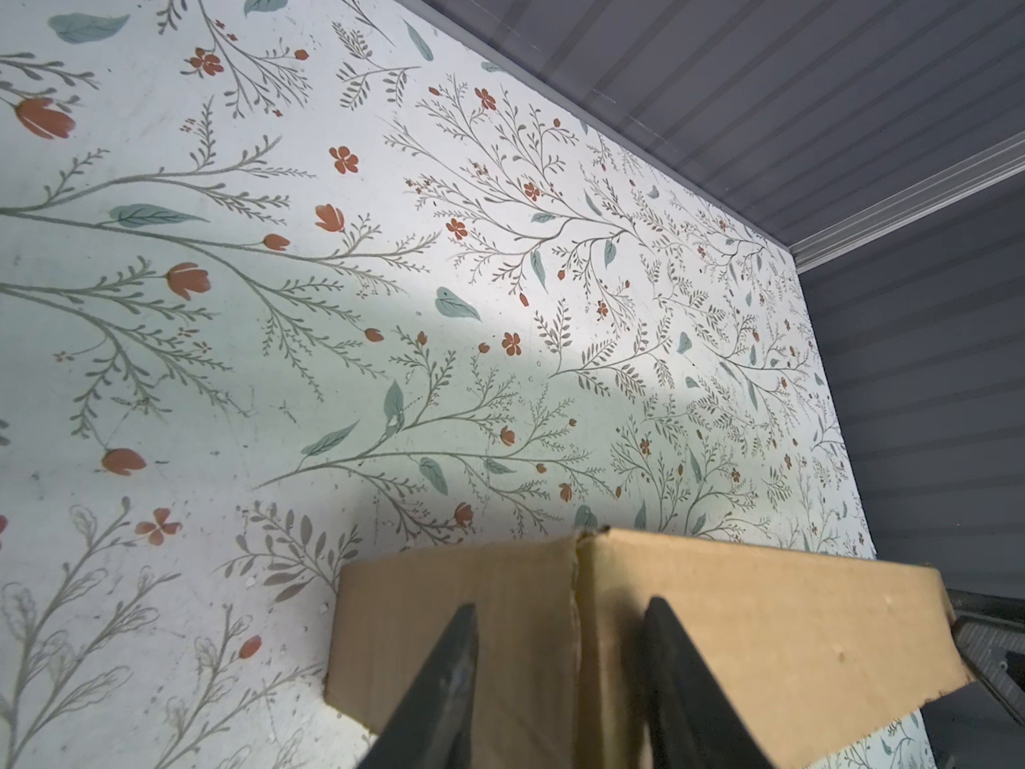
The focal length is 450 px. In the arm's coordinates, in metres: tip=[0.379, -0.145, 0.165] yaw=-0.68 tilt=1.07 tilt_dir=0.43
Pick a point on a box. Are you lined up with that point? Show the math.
Box: at (748, 613)
Going straight down, the gripper lands at: (555, 630)
Error right in the picture ≈ 0.052 m
Error up in the picture ≈ 0.002 m
Picture right, in the arm's axes = (cos(yaw), sin(yaw)) = (cos(-0.68), sin(-0.68)) = (0.778, -0.629)
Picture up, in the arm's axes = (-sin(yaw), cos(yaw)) = (0.629, 0.778)
Move = error right × picture right + error up × picture up = 0.052 × (0.778, -0.629) + 0.002 × (0.629, 0.778) = (0.042, -0.031) m
New position = tip + move = (0.379, -0.145) + (0.042, -0.031) = (0.421, -0.176) m
Distance to move = √(0.042² + (-0.031)²) = 0.052 m
Lined up (within 0.02 m)? 0.052 ≥ 0.02, so no
